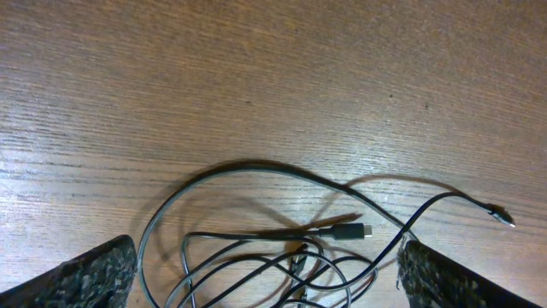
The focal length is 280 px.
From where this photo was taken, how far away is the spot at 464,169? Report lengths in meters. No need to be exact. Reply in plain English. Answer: The z-distance from the camera to the spot at 464,169 is 0.21 m.
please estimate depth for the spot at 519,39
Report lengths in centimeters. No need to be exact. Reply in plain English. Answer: In camera coordinates, the spot at 519,39 has a depth of 16 cm.
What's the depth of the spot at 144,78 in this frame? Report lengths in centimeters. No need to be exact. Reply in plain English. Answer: In this image, the depth of the spot at 144,78 is roughly 14 cm.
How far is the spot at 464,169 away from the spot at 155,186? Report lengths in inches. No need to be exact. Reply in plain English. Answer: The distance from the spot at 464,169 to the spot at 155,186 is 9 in.
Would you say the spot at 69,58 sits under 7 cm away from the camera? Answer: No.
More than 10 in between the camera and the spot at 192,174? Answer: No.
